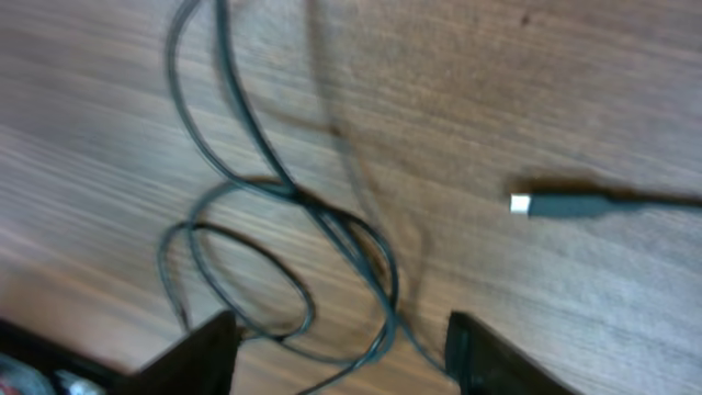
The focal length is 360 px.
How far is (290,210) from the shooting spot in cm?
17.0

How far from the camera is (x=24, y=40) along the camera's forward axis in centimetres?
16.8

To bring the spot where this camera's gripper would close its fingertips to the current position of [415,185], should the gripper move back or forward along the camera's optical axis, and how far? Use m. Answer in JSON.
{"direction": "forward", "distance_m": 0.049}

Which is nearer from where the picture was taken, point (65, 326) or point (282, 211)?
point (282, 211)

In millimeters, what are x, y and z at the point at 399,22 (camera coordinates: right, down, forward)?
(17, -58, 118)

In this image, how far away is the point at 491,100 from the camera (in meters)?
0.12

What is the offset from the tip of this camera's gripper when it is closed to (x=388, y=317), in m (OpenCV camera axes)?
(0.021, 0.025, 0.082)

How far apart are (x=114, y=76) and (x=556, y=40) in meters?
0.18

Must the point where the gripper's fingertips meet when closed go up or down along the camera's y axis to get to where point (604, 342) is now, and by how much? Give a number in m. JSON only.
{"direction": "down", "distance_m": 0.028}

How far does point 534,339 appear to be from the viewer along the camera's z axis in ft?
0.54

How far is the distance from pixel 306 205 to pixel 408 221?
0.05m

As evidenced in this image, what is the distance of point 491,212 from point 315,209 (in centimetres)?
7.6

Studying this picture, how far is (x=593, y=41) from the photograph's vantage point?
0.10 metres

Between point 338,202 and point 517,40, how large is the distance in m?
0.09

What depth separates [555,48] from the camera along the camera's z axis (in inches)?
4.26

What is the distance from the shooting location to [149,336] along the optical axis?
271 mm

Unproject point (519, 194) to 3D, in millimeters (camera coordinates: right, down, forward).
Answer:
(64, -1, 133)

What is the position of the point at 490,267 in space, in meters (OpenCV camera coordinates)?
(0.061, 0.030, 0.152)

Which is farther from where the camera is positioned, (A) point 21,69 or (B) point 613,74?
(A) point 21,69

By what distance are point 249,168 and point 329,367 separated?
13.6 centimetres

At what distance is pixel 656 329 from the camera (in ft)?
0.47

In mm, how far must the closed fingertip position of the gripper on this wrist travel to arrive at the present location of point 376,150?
72

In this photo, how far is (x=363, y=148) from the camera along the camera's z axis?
0.14 meters

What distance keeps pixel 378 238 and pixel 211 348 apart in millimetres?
99

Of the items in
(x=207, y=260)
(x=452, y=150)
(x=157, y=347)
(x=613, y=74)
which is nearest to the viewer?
(x=613, y=74)

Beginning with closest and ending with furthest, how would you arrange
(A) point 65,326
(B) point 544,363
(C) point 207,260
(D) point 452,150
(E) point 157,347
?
(D) point 452,150, (B) point 544,363, (C) point 207,260, (E) point 157,347, (A) point 65,326

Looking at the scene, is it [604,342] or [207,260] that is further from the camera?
[207,260]
